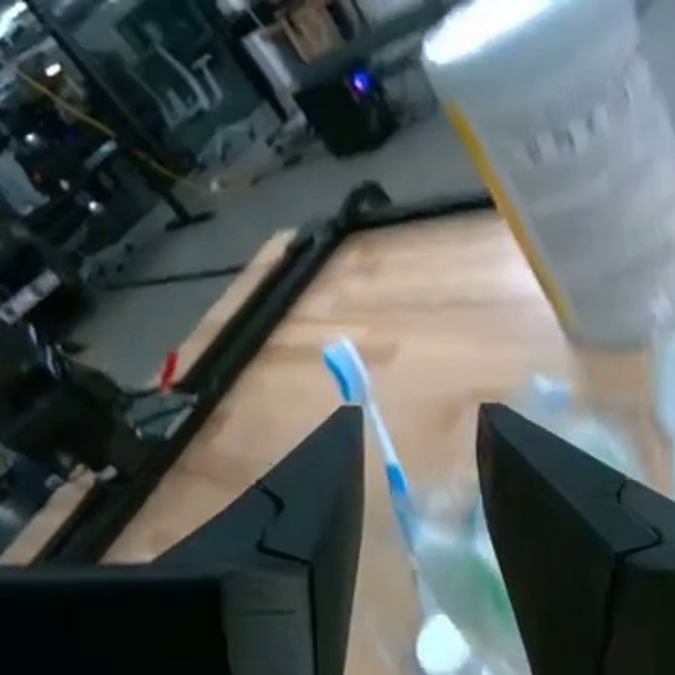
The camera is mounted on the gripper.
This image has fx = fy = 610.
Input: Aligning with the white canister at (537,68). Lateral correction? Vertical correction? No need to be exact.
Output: right: 3 inches / up: 3 inches
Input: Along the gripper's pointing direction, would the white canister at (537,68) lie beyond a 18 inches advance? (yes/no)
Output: no
